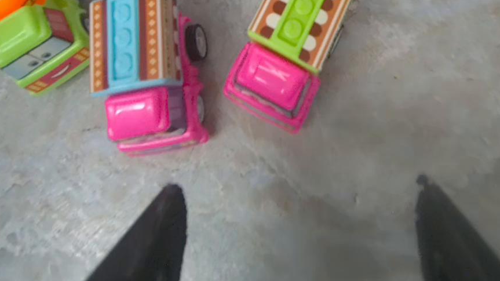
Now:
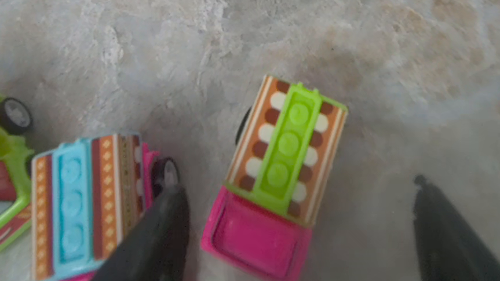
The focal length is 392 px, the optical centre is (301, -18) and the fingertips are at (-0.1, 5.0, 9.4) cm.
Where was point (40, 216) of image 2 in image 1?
[96, 46]
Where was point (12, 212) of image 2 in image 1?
[70, 52]
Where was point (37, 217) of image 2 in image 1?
[94, 46]
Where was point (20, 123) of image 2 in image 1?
out of view
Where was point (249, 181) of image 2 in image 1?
[268, 30]
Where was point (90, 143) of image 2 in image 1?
out of view
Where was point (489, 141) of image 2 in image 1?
[482, 36]
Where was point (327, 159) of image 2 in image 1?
[335, 20]
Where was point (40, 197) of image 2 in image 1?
[96, 32]
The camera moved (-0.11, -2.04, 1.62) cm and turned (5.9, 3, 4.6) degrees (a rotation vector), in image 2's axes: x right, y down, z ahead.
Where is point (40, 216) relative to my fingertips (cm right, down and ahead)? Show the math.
Match in image 1: (96, 46)
Lens distortion: small, but non-square pixels can throw off triangulation
Depth by eye ≈ 10.1 cm
Right of the camera ≈ -6.7 cm
Down from the camera ≈ 5.7 cm
From the fingertips = (right, down, depth) - fingertips = (-6.7, 5.7, 10.1) - (-0.1, 5.0, 9.4) = (-6.6, 0.7, 0.7) cm
Between the fingers? no
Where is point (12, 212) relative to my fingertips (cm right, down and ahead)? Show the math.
Match in image 1: (70, 52)
Lens distortion: small
Without the rotation = (70, 52) rotated by (-5.9, -3, -4.6) degrees = (43, 118)
Parallax in y = 118 - 212 = -94 px
Pixels from centre = 118 - (-18) = 136 px
Depth = (focal length * move down - pixels from centre * move ahead) / parallax = (392 * (-2.04) - 136 * 1.62) / (-94) = (-799.68 - 220.32) / (-94) = -1020 / (-94) = 10.9 cm
Right of the camera ≈ -8.0 cm
Down from the camera ≈ 6.0 cm
From the fingertips = (right, down, depth) - fingertips = (-8.0, 6.0, 10.9) - (-0.1, 5.0, 9.4) = (-7.9, 1.0, 1.5) cm
Between the fingers? no
